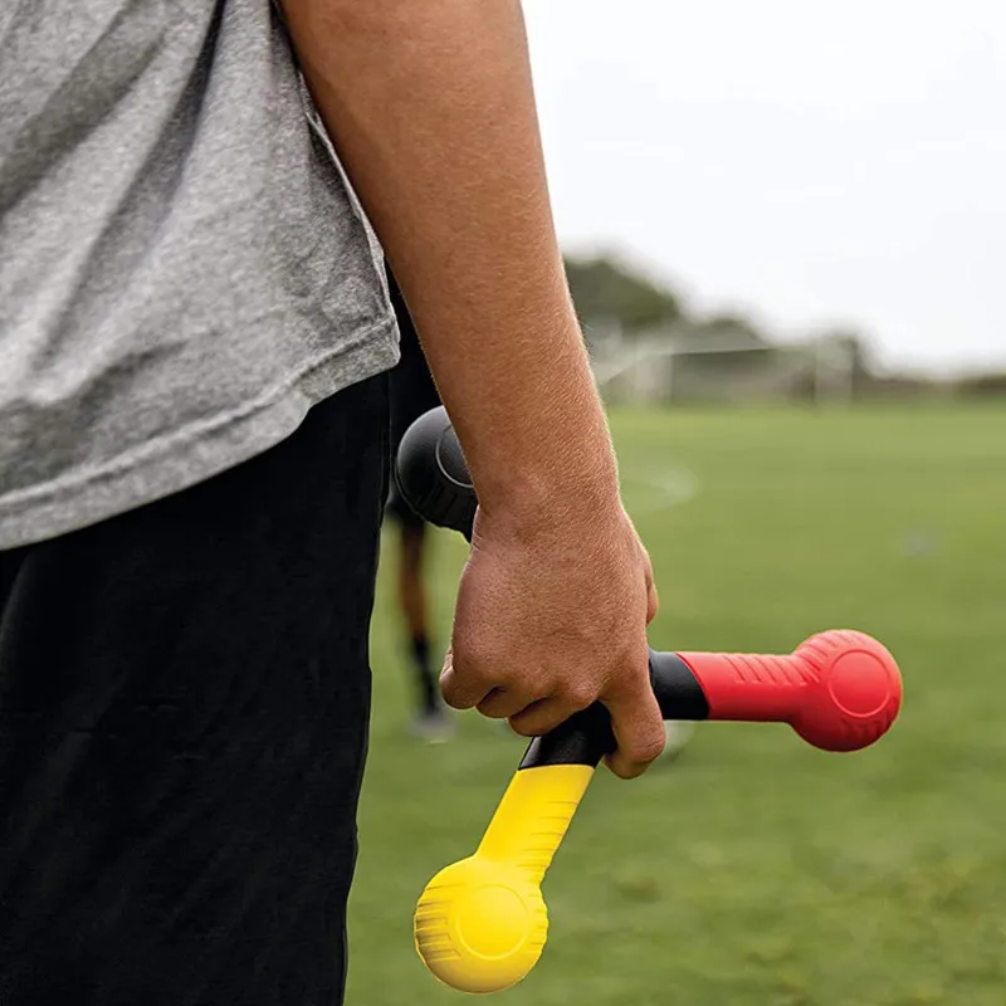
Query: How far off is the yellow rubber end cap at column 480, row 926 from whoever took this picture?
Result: 148.8 centimeters
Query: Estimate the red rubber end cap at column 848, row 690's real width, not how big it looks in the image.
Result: 6.9 centimeters
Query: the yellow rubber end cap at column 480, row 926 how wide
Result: 7.2 centimeters
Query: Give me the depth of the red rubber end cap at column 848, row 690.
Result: 160.8 centimeters
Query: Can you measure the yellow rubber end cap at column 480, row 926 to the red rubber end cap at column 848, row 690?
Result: 27.1 centimeters
